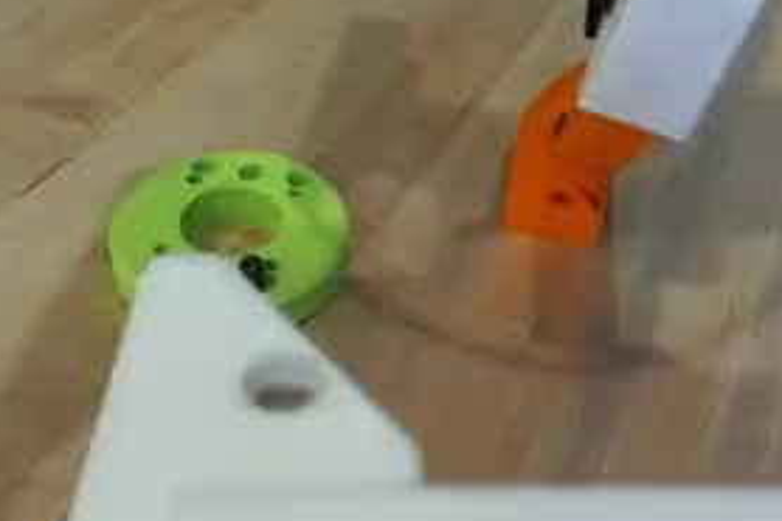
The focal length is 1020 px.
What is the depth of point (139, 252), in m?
0.370
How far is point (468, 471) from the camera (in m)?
0.327
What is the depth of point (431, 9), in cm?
55.3
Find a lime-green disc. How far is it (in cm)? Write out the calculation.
Location: (243, 206)
Endpoints: (109, 217), (347, 244)
Span in pixels = sqrt((347 - 109)^2 + (244 - 217)^2) = 240 px
Actual span ≈ 9.0 cm
Distance from the camera = focal length * actual span / span in pixels = 1020 * 9.0 / 240 = 38.2 cm
